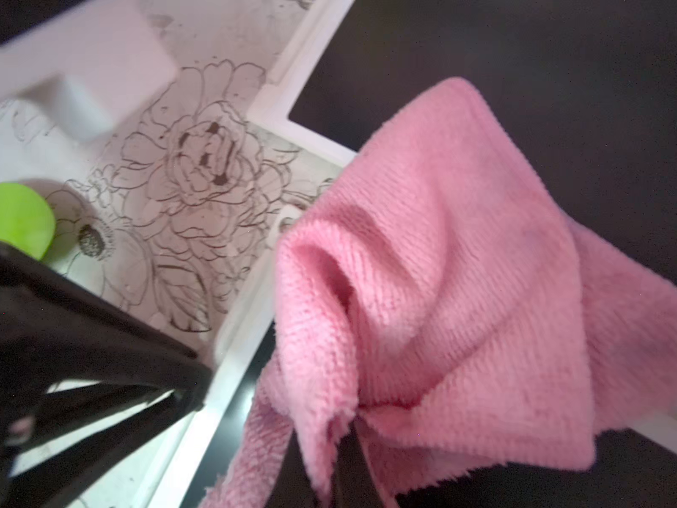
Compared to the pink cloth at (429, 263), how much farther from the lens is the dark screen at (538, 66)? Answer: 28 millimeters
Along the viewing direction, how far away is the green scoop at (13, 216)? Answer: 151 millimeters
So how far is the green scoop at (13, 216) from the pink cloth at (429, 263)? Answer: 223 millimeters
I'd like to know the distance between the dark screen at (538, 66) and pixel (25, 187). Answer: 268 millimeters
